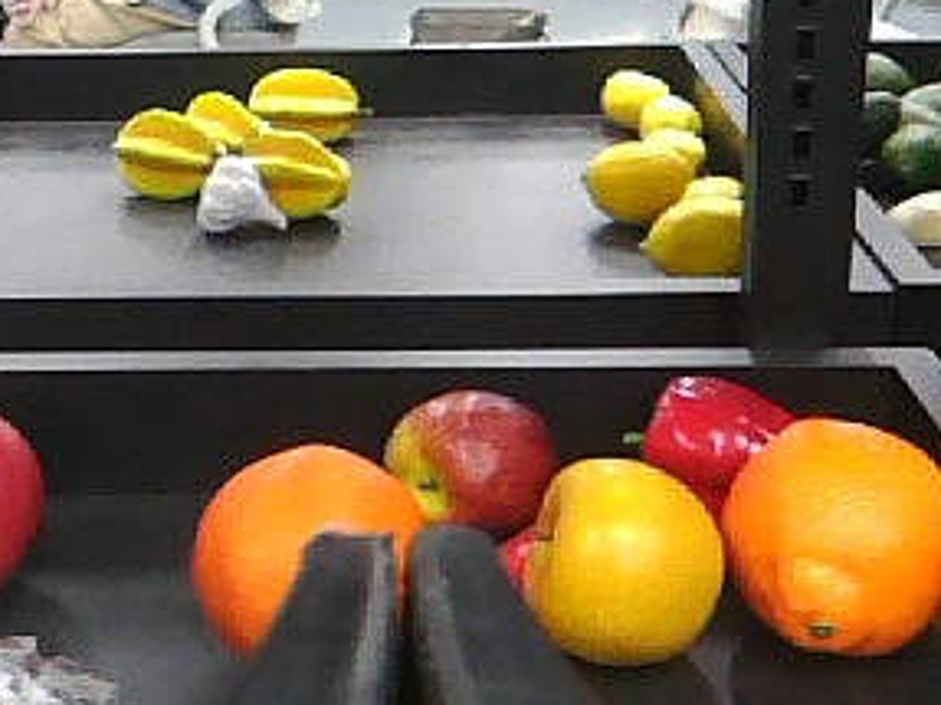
The yellow apple at x=631, y=559 — how wide is it in reality (centimetres)? Round it. Tell me briefly.

Something like 8 cm.

How far are the red pepper at x=716, y=437 and the yellow apple at x=631, y=559 from each other (centimetres)? Round it. Tell me briefly.

Straight line: 13 cm.

Who's closer to the camera, the red pepper at x=716, y=437 or the yellow apple at x=631, y=559? Answer in a sentence.

The nearer one is the yellow apple.

